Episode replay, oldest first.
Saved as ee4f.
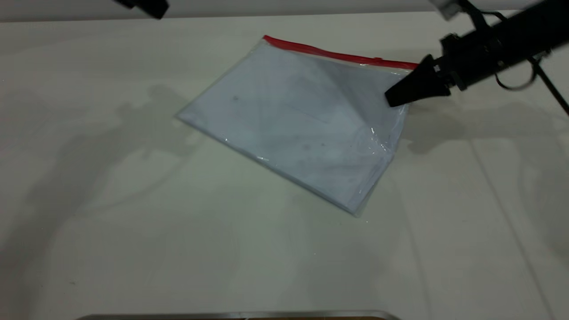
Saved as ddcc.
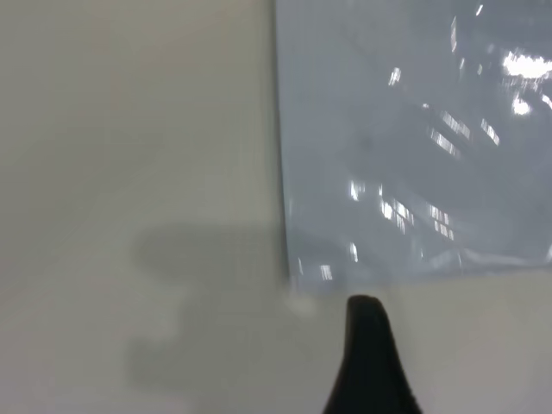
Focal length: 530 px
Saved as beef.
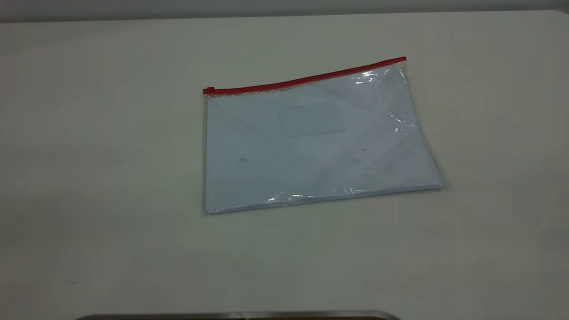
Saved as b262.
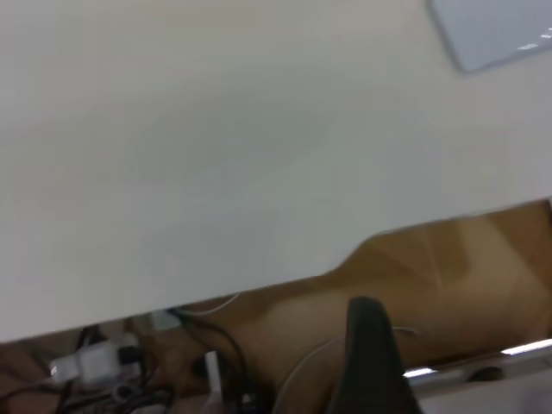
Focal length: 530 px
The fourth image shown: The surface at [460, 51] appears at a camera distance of 48.7 cm.
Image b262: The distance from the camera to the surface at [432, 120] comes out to 47.4 cm.
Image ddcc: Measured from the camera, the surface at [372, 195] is 32.4 cm away.
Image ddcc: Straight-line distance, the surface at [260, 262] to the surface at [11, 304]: 14.2 cm.
